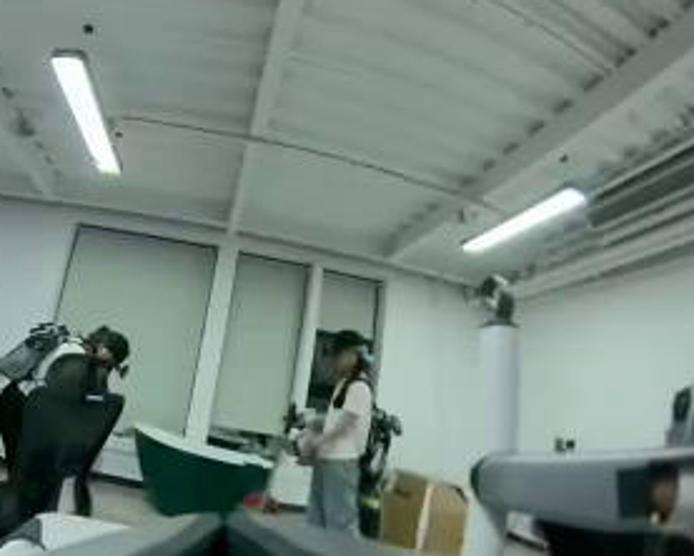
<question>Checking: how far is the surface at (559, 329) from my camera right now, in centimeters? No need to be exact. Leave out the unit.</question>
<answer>384</answer>
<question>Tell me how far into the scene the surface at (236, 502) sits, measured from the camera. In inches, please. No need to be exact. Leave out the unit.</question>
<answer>99</answer>
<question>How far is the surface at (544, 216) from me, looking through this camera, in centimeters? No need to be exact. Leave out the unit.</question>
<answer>278</answer>
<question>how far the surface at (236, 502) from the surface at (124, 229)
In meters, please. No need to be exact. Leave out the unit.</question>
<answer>2.88</answer>
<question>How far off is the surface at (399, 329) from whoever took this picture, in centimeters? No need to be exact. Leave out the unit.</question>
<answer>421</answer>
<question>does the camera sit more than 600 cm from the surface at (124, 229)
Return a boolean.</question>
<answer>False</answer>
